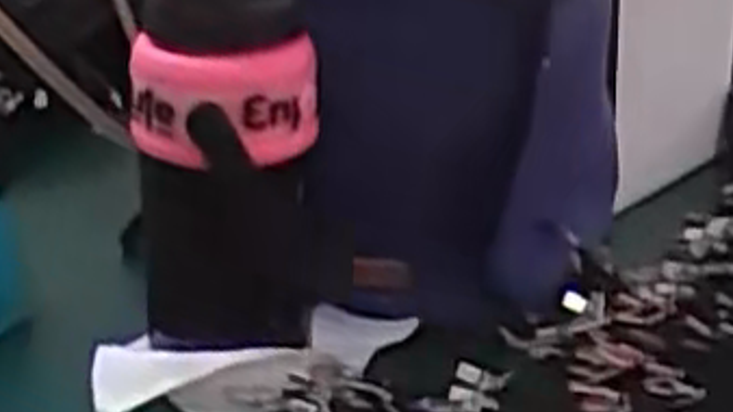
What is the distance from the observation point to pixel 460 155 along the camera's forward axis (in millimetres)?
688

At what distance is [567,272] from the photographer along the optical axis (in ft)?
2.64

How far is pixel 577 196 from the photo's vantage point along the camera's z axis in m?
0.83

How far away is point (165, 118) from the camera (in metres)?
0.62

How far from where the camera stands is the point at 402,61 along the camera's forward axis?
63.8cm

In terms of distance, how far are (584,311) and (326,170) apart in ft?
0.53

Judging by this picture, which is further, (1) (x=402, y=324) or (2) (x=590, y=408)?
(1) (x=402, y=324)

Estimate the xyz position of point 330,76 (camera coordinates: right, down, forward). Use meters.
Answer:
(-0.017, -0.062, 0.692)

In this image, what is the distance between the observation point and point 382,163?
2.449 feet

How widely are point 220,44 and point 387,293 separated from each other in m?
0.18

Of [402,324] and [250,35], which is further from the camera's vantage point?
[402,324]

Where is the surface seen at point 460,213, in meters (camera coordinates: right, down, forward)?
(0.049, 0.004, 0.750)

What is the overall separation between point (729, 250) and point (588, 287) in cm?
9.6

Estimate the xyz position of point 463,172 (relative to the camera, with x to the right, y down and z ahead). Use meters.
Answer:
(0.047, -0.016, 0.706)

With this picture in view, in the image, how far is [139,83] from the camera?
0.62m

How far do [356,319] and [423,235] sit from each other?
68 millimetres

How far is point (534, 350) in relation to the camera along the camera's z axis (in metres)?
0.72

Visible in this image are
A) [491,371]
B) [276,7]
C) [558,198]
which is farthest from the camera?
[558,198]

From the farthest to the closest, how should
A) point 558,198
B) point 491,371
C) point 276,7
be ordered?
point 558,198, point 491,371, point 276,7

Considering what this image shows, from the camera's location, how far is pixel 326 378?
671 millimetres

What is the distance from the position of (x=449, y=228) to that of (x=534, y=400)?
131 millimetres

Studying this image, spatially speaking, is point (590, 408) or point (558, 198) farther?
point (558, 198)

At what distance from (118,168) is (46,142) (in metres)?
0.07
